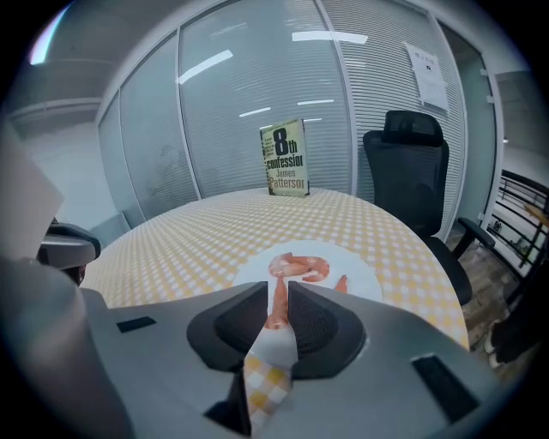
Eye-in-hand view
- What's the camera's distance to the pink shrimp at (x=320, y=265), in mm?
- Close to 144 millimeters.
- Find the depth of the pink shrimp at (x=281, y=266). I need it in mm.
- The depth is 154 millimeters.
